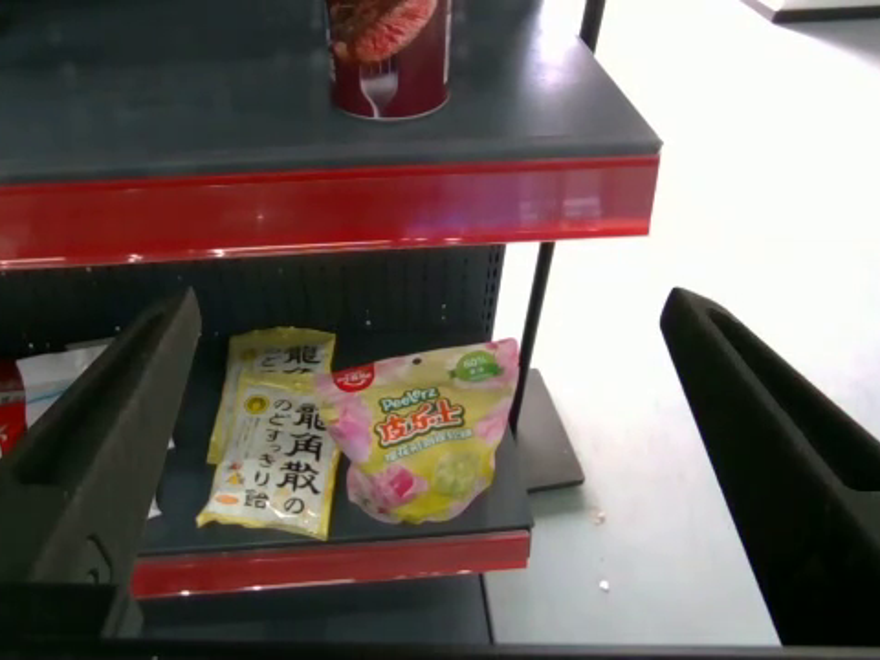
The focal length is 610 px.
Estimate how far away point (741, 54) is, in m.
2.672
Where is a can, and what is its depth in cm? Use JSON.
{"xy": [389, 35], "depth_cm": 29.2}
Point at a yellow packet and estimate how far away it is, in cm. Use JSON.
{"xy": [279, 466], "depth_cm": 64.0}
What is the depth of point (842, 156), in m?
2.140
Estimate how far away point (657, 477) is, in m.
1.290
